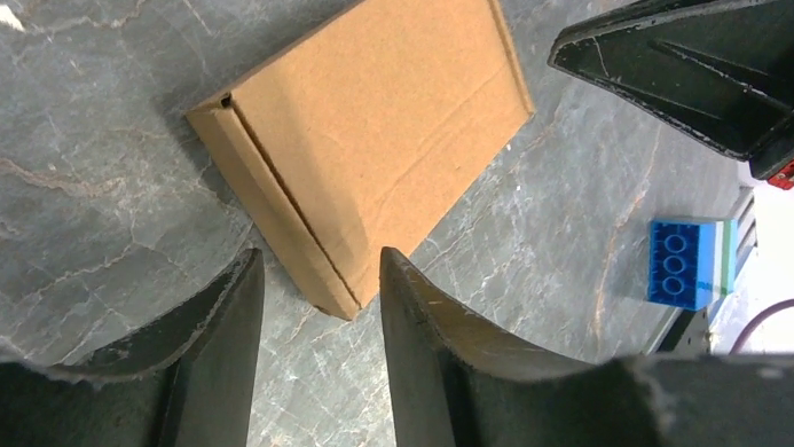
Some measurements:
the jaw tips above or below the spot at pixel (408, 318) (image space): above
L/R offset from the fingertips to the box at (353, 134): 1.1cm to the right
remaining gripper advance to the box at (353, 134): 3.6cm
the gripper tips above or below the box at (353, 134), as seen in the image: below
